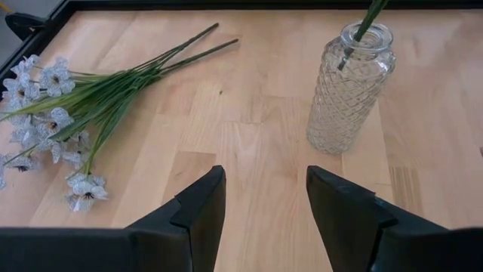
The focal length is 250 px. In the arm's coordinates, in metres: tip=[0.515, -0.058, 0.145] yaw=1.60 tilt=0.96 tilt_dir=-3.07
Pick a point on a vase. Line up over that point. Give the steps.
Vase: pixel (358, 61)
Where the gripper would land: (265, 247)
Gap right in the picture: about 0.071 m
Gap up in the picture: about 0.098 m
Picture right, in the arm's axes = (cos(yaw), sin(yaw)) = (cos(1.60), sin(1.60)) = (-0.029, 1.000)
Picture up, in the arm's axes = (-sin(yaw), cos(yaw)) = (-1.000, -0.029)
Move = gap right * picture right + gap up * picture up = 0.071 * (-0.029, 1.000) + 0.098 * (-1.000, -0.029) = (-0.100, 0.068) m
Target = tip + move = (0.515, -0.058) + (-0.100, 0.068) = (0.415, 0.010) m
Length of the move = sqrt((-0.100)^2 + 0.068^2) = 0.121 m
Lined up before moving (within 0.02 m)? 0.121 >= 0.02, so no
